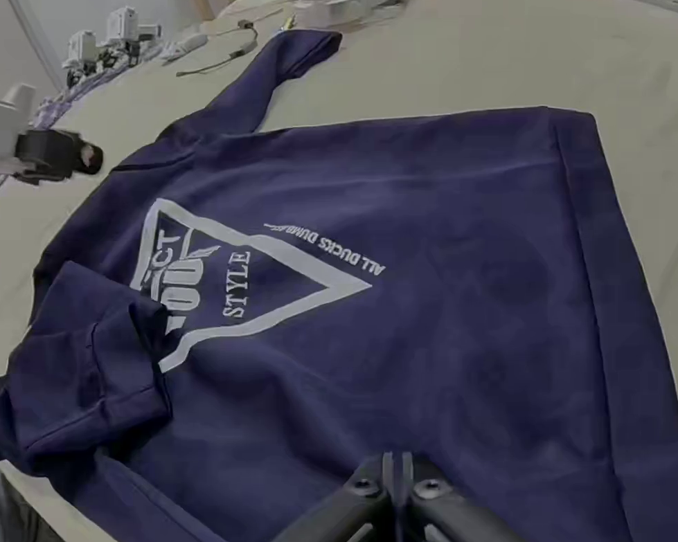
Q: How much farther away does the point at (221, 133) sit than the point at (580, 343) in m?
A: 0.230
Q: how far away is the point at (554, 286) from the point at (143, 201)
(Unit: m)
A: 0.408
Q: is the point at (143, 201) behind the point at (554, 286) depth-wise
Yes or no?
A: Yes
Q: From the camera, how far is the point at (248, 271) in m?
A: 0.315
